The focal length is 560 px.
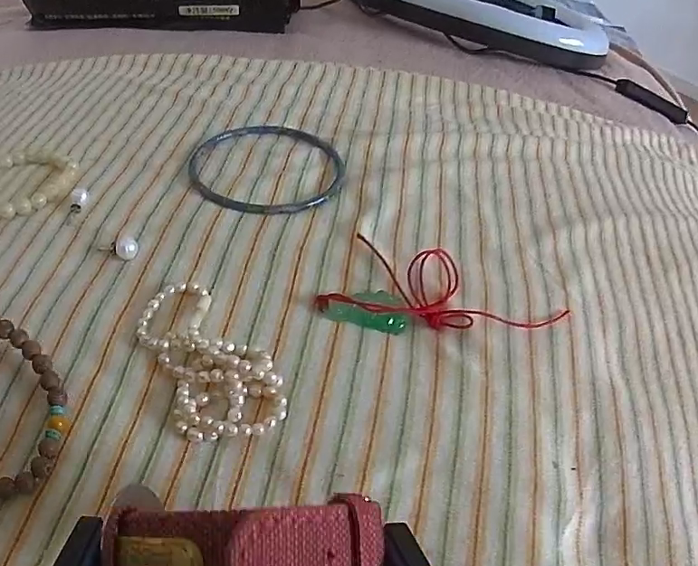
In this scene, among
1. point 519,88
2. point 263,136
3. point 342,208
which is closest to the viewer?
point 342,208

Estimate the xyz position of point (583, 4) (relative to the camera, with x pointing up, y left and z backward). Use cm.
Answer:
(44.5, -38.2, -74.2)

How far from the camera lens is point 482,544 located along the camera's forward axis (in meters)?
0.15

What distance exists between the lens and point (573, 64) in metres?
0.41

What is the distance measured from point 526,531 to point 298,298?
4.37 inches

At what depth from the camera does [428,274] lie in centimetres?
21.8

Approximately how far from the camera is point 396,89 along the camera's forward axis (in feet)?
1.08

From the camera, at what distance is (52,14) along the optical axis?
1.283 feet

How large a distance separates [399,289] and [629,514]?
11.4 centimetres

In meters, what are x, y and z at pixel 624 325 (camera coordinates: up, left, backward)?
(-0.013, -0.118, -0.217)

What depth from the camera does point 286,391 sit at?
17.3cm

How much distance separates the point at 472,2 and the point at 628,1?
4.578 feet

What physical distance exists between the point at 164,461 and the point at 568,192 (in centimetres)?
23.4

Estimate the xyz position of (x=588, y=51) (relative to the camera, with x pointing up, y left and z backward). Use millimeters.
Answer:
(199, -207, -412)

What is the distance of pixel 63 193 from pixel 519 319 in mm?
204

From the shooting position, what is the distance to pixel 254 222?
22.5cm

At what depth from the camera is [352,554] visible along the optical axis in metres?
0.09

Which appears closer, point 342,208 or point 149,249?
point 149,249

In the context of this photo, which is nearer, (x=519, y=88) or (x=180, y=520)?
(x=180, y=520)

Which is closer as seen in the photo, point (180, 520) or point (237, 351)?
point (180, 520)

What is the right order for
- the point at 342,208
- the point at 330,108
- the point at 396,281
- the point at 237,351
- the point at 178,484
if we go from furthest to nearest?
the point at 330,108 → the point at 342,208 → the point at 396,281 → the point at 237,351 → the point at 178,484

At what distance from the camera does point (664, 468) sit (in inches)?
6.77

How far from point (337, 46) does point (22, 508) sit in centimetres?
35.9
